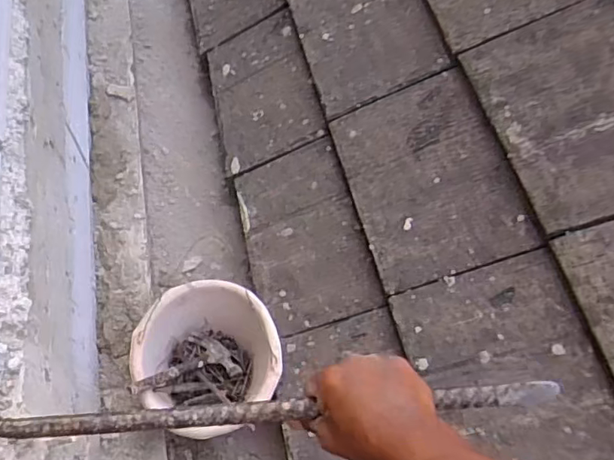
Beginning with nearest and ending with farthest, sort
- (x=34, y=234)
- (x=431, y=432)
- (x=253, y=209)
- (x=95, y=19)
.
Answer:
(x=431, y=432)
(x=34, y=234)
(x=253, y=209)
(x=95, y=19)

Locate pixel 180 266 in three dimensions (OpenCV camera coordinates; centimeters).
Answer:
(-30.9, 8.9, 132.4)

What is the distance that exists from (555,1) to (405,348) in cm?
68.1

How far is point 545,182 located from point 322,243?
1.299ft

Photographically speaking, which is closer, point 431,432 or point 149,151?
point 431,432

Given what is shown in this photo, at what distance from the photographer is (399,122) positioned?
3.639 feet

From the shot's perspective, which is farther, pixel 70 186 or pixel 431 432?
pixel 70 186

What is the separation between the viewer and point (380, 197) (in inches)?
41.82

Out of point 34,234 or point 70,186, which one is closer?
point 34,234

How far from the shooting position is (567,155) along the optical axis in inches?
37.68

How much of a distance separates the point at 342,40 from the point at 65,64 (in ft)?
2.065

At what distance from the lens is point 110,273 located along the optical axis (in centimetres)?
121.8

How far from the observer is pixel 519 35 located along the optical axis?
3.532 feet

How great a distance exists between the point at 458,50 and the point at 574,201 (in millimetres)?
363

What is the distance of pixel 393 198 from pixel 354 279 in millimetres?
166

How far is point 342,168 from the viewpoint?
1136 mm

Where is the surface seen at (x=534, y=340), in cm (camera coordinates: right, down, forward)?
(33.8, 16.9, 90.6)

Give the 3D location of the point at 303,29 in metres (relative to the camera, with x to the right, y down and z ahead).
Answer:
(-0.014, -0.457, 1.293)

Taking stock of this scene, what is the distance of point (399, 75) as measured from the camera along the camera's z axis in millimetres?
1154

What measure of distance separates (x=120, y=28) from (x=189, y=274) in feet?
2.587

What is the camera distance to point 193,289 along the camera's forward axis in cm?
109.9

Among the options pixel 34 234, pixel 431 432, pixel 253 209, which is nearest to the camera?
pixel 431 432

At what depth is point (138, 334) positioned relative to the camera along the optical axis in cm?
102.5
